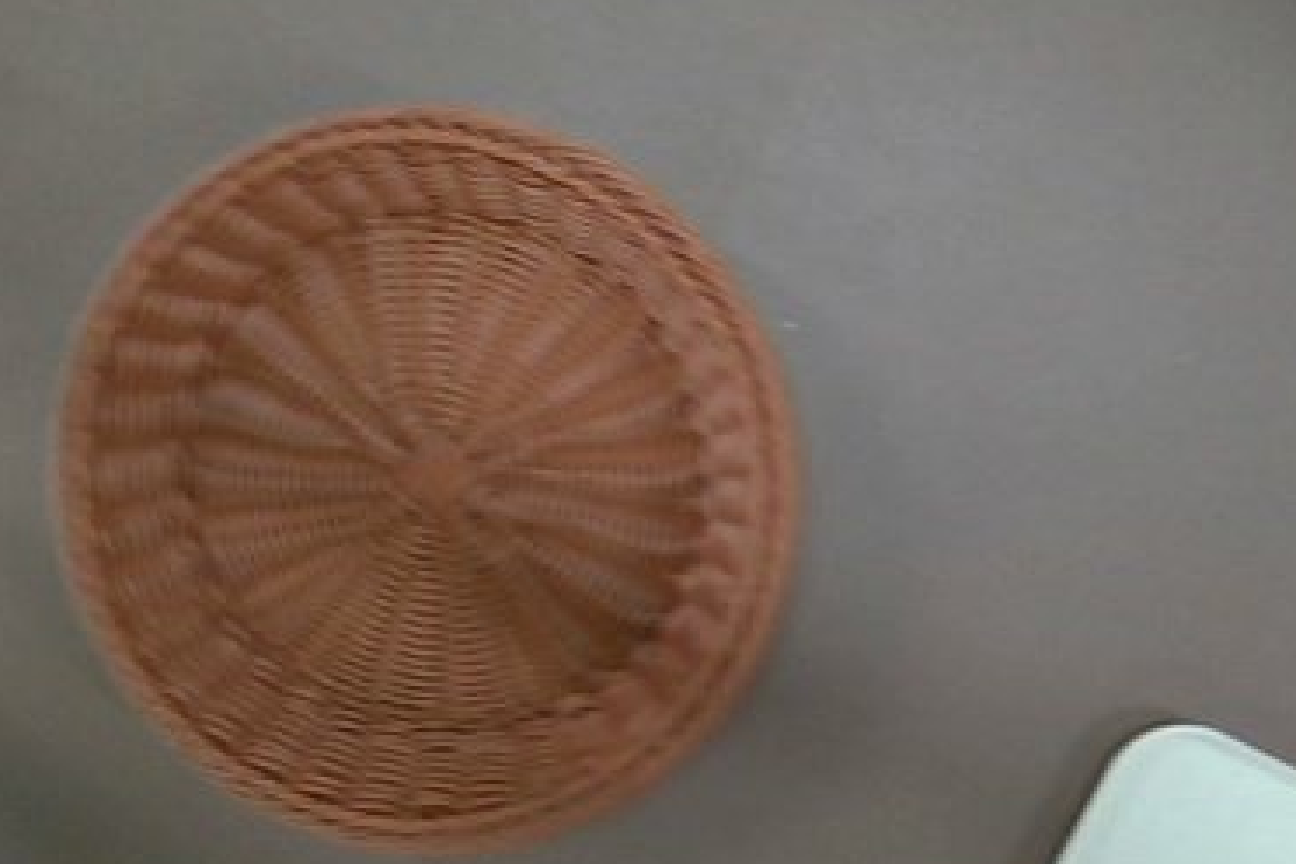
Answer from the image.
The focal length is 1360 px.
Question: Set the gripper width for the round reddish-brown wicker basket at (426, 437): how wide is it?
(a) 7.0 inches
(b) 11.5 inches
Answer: (b) 11.5 inches

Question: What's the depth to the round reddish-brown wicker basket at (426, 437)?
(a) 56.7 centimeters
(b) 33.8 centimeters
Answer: (a) 56.7 centimeters

